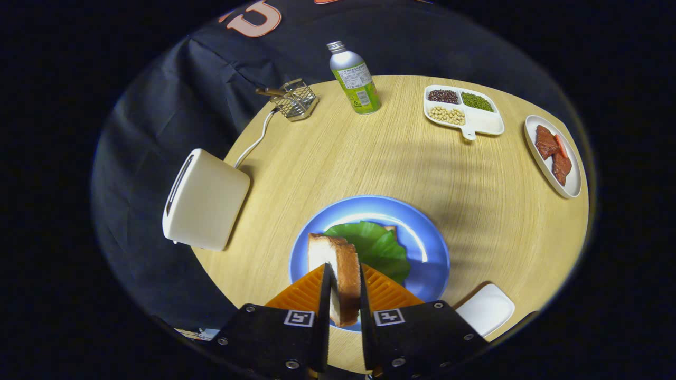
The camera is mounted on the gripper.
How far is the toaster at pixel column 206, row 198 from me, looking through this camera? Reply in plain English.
Looks like 26.4 centimeters.

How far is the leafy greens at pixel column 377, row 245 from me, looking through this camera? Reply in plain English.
Looks like 19.1 centimeters.

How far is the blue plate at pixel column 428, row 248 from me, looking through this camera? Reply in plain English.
Looks like 17.5 centimeters.

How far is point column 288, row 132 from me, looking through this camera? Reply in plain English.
Looks like 41.5 centimeters.

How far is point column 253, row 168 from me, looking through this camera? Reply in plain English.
Looks like 41.1 centimeters.

